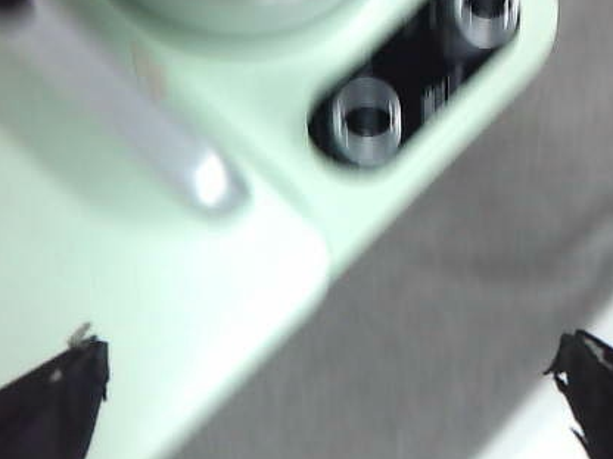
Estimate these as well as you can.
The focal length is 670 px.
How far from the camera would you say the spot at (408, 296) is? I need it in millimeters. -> 386
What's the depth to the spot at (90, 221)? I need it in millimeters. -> 280
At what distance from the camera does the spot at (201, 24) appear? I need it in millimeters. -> 288
